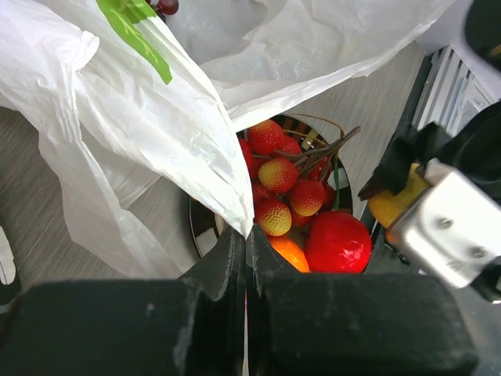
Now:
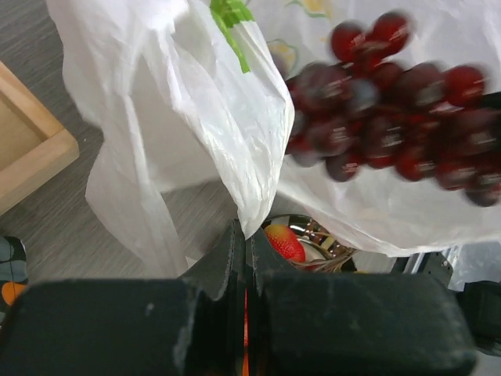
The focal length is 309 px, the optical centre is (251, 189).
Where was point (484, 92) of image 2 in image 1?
moved
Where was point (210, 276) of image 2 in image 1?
on the gripper
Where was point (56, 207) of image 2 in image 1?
[7, 131]
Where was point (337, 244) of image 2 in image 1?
[319, 140]
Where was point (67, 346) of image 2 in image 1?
on the gripper
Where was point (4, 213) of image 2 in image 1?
out of view
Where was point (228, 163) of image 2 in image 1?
moved
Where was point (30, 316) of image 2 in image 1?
on the gripper
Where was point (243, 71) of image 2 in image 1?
moved
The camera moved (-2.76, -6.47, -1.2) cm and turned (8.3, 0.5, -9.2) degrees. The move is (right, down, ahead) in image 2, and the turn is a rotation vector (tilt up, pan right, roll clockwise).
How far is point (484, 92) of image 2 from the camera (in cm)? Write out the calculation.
Match in image 1: it moved, so can't triangulate
Depth ≈ 13.7 cm
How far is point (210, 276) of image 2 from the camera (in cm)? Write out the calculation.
Match in image 1: it moves with the camera, so can't triangulate
Depth ≈ 8.3 cm
